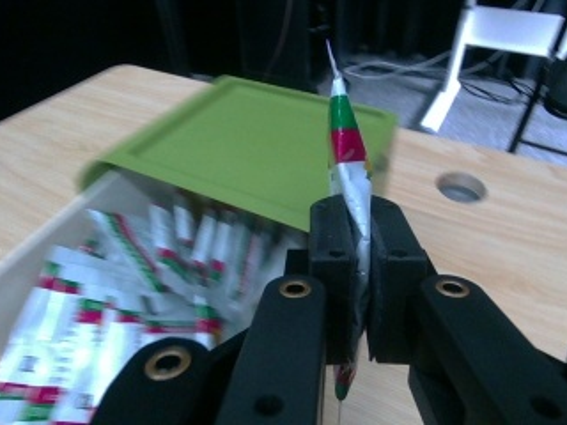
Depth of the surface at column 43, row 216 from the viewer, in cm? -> 37.3
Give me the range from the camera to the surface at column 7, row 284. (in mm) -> 186
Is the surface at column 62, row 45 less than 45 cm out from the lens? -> No.
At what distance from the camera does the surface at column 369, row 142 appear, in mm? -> 218
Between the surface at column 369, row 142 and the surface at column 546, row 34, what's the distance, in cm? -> 165.3
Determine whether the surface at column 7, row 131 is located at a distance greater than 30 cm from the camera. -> Yes.
